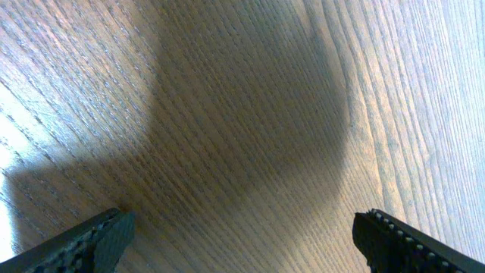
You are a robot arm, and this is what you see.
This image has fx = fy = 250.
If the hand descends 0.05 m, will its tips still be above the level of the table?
no

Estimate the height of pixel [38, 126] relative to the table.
roughly 0.000 m

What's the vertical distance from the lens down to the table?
roughly 0.108 m

